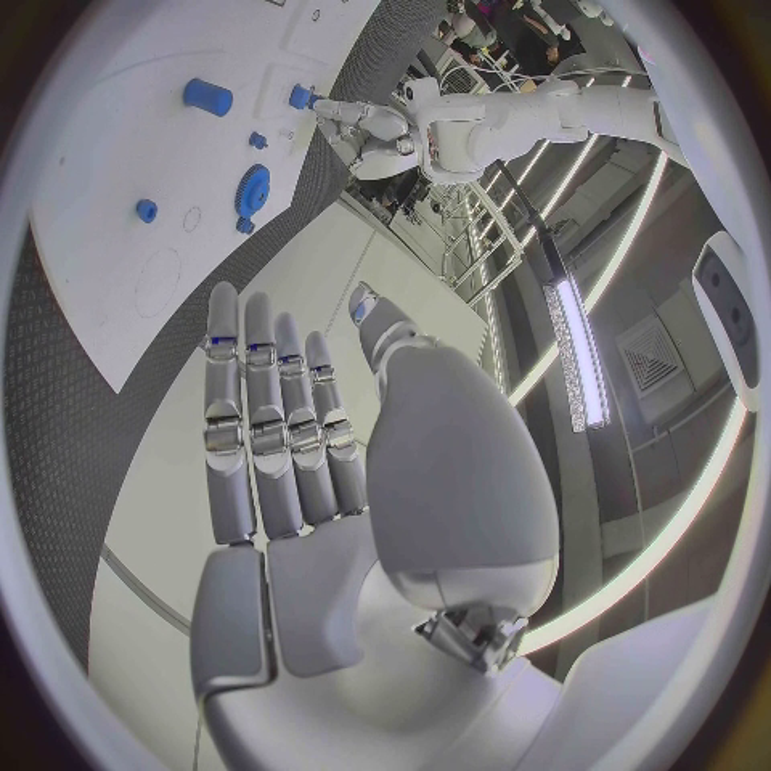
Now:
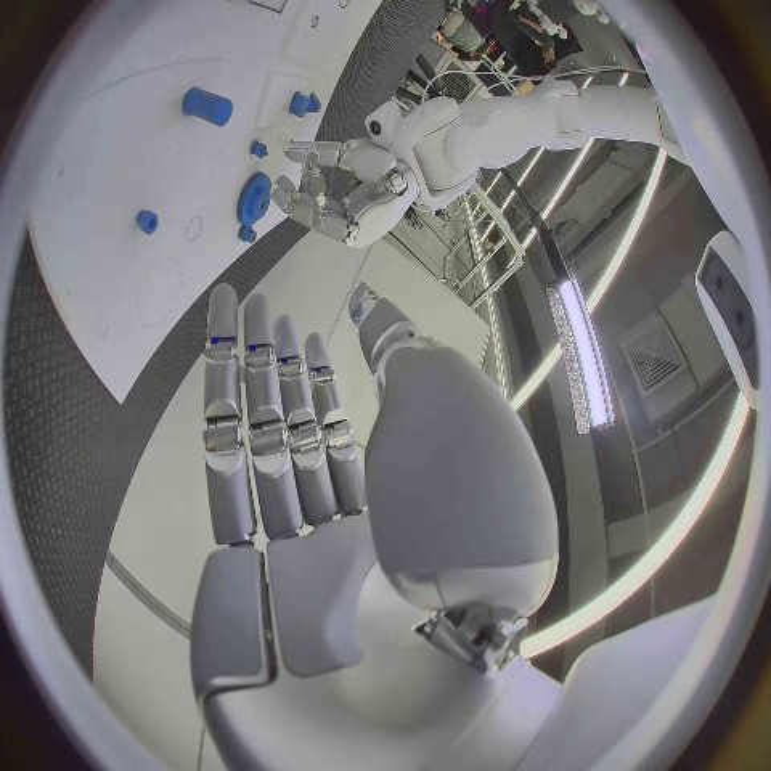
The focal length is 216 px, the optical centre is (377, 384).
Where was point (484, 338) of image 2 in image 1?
[481, 336]
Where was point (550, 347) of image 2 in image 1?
[547, 346]
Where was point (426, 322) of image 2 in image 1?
[424, 319]
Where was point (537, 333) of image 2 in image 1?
[534, 331]
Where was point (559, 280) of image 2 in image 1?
[557, 278]
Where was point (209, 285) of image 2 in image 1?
[207, 276]
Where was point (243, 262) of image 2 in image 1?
[241, 254]
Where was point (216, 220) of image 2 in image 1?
[214, 211]
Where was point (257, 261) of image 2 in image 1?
[256, 253]
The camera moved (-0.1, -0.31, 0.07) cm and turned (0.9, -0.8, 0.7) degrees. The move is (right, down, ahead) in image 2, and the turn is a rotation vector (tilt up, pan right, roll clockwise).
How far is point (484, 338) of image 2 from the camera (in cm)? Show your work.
Same point in image 1: (481, 336)
Lens distortion: too large to triangulate
Depth ≈ 134.6 cm
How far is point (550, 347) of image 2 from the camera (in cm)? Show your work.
Same point in image 1: (547, 346)
Lens distortion: too large to triangulate
Depth ≈ 176.4 cm
